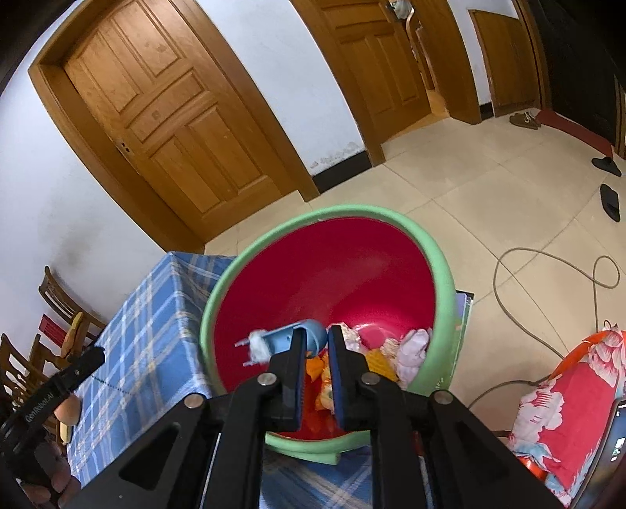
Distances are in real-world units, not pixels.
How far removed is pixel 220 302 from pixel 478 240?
0.85m

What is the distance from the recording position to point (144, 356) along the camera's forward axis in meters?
0.23

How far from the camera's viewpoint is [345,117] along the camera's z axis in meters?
1.05

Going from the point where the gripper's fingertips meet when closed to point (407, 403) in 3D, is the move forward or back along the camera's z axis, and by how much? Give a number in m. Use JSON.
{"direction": "back", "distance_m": 0.060}

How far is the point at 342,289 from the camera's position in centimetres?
35.7

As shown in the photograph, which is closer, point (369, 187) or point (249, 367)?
point (249, 367)

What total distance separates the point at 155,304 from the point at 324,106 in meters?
1.14

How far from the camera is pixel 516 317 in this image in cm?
50.3

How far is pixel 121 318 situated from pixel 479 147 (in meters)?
1.68

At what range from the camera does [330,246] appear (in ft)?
0.96

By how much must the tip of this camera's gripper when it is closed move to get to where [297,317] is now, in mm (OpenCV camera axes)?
(-26, 34, 238)

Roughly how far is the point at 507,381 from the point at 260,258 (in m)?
0.66

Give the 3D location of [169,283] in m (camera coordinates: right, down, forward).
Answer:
(-0.217, 0.017, 0.315)

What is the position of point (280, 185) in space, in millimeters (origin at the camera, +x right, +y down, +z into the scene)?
(-208, -549, 1437)

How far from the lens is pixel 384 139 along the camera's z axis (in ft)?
4.69

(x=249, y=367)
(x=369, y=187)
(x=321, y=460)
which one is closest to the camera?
(x=321, y=460)

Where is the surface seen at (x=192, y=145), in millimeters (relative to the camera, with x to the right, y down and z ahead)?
(-705, -735, 1130)

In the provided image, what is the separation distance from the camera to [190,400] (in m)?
0.06

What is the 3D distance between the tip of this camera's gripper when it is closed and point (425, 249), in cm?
10.5

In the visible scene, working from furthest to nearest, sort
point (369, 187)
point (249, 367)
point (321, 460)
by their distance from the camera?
1. point (369, 187)
2. point (249, 367)
3. point (321, 460)

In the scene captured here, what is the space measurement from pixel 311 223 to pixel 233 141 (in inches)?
48.35

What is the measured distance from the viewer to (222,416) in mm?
64

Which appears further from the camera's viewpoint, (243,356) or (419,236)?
(243,356)

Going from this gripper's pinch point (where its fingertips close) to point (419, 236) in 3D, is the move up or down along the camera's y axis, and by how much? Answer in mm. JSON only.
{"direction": "up", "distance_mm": 65}

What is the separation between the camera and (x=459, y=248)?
0.74 metres

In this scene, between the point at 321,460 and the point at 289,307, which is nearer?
the point at 321,460

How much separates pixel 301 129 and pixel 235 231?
0.78 m
